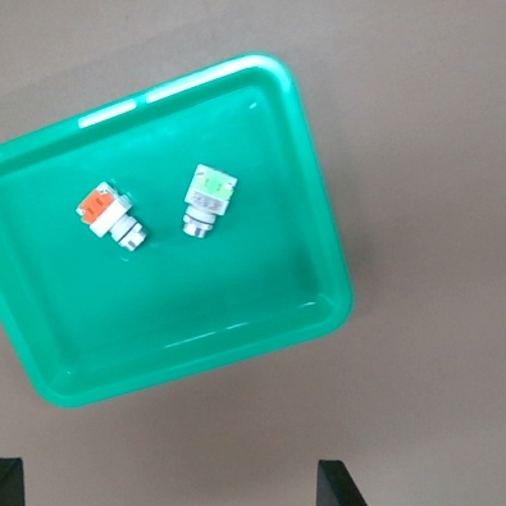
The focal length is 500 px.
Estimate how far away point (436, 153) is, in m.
0.452
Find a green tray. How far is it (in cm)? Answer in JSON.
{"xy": [104, 322], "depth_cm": 51.4}
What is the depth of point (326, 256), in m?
0.458
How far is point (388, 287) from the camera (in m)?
0.494
